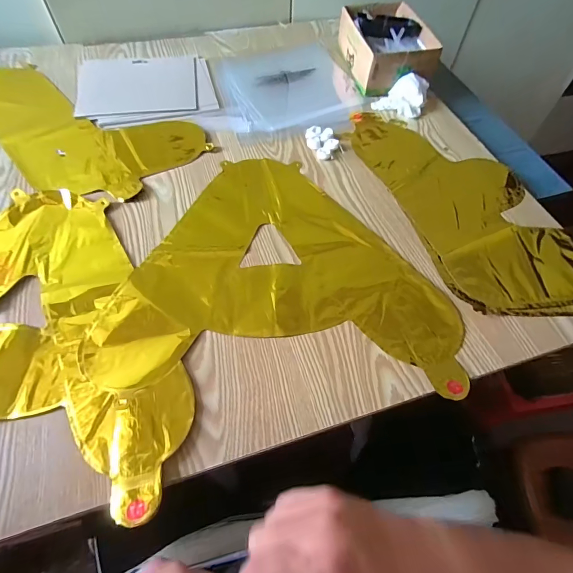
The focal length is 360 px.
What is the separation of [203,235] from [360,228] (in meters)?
0.204

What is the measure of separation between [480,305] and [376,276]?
0.394ft

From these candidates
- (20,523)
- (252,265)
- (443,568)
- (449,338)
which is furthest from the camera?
(252,265)

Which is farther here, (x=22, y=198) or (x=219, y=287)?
(x=22, y=198)

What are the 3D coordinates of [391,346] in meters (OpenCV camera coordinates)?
(0.112, 0.064, 0.386)

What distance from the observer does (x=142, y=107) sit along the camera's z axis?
2.003ft

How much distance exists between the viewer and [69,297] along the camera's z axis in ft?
1.333

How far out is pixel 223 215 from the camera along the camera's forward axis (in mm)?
485

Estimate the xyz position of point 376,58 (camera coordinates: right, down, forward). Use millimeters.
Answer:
(146, -373, 590)

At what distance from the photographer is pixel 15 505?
11.81 inches

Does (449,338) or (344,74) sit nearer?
(449,338)

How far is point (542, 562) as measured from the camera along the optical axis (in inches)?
10.01

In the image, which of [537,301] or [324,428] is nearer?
[324,428]

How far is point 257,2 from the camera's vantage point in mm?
775

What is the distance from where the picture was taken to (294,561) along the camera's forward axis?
0.190m

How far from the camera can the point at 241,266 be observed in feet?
1.435

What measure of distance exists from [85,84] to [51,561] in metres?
0.863

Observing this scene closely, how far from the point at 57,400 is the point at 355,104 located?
0.621m

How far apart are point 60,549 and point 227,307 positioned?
644mm

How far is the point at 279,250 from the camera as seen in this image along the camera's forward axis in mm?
452

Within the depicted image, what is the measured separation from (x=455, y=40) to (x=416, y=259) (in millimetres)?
851

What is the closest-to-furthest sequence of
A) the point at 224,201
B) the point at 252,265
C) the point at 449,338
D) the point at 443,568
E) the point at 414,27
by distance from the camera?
the point at 443,568 < the point at 449,338 < the point at 252,265 < the point at 224,201 < the point at 414,27

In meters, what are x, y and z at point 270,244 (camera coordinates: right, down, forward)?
(-0.020, -0.054, 0.458)
